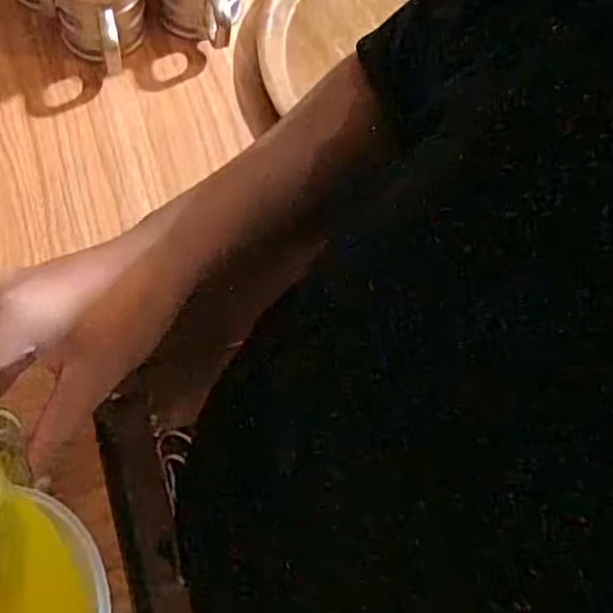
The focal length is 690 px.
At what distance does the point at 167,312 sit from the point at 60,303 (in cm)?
6.1

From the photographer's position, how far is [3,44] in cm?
53.2

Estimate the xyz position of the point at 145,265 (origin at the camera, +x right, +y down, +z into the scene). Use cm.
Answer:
(-7.9, -2.0, 32.7)

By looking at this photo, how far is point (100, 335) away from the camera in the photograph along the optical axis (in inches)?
12.46

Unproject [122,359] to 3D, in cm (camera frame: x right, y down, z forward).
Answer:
(-9.0, 2.5, 32.9)

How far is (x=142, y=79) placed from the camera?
21.31 inches

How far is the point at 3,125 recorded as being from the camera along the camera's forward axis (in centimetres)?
50.5

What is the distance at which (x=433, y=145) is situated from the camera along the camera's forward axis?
0.392 meters

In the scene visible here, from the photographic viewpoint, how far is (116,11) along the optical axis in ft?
1.628

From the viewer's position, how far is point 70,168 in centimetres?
50.9

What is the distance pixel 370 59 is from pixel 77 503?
341mm

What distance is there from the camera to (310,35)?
0.568 m

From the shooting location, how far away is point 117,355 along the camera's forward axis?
1.071 feet

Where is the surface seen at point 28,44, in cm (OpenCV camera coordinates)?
(-23.7, -22.5, 53.4)
